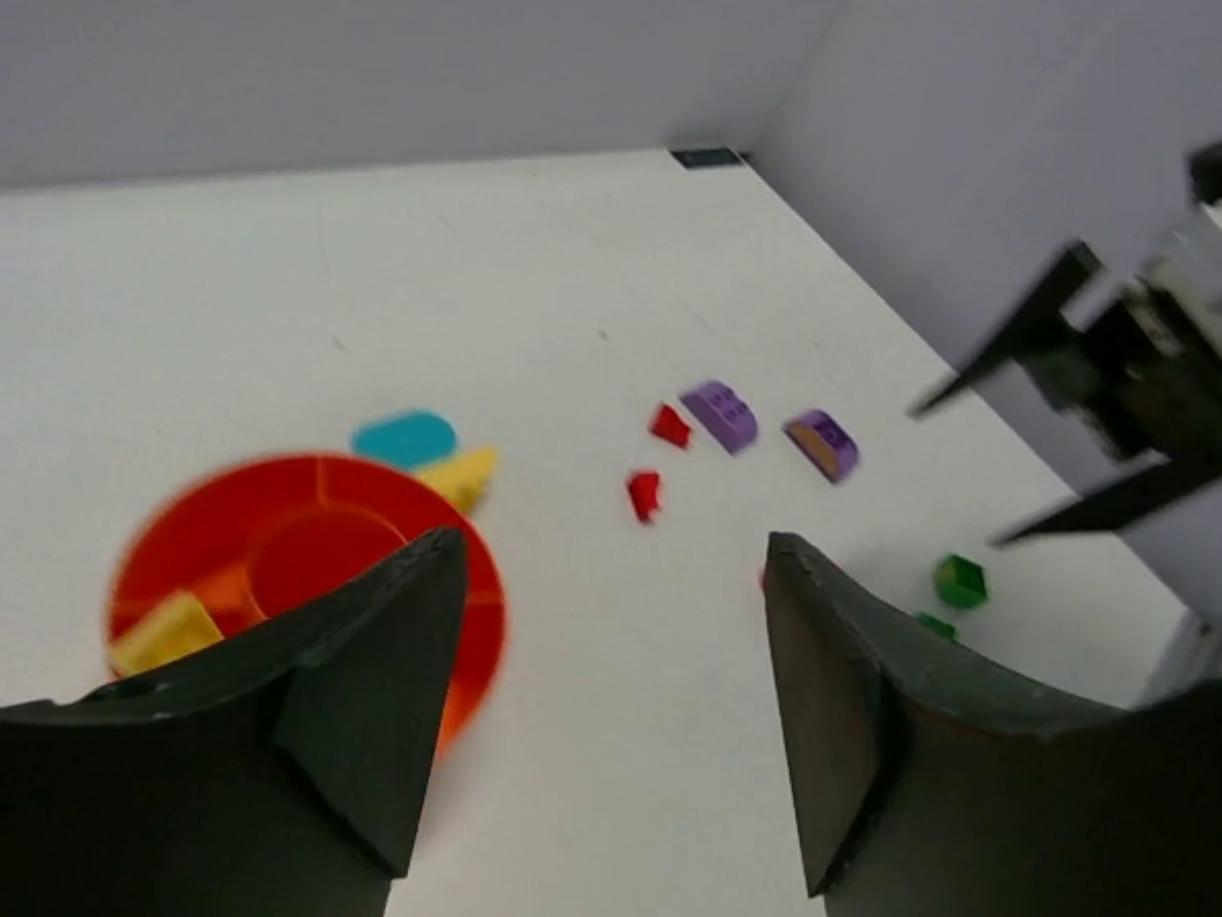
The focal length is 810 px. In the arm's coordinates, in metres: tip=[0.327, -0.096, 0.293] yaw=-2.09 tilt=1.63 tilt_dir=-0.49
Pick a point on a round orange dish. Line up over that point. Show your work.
Round orange dish: pixel (271, 534)
Spot straight below the gripper: (362, 911)
Gap right in the picture ≈ -0.075 m
Gap up in the picture ≈ 0.093 m
Picture right, in the arm's axes = (cos(yaw), sin(yaw)) = (cos(-2.09), sin(-2.09)) = (-0.496, -0.868)
Picture up, in the arm's axes = (-sin(yaw), cos(yaw)) = (0.868, -0.496)
Move = gap right × picture right + gap up × picture up = -0.075 × (-0.496, -0.868) + 0.093 × (0.868, -0.496) = (0.118, 0.019) m
Target = tip + move = (0.327, -0.096) + (0.118, 0.019) = (0.445, -0.077) m
Distance to move = √(0.118² + 0.019²) = 0.120 m
Already lined up (within 0.02 m)? 0.120 ≥ 0.02, so no
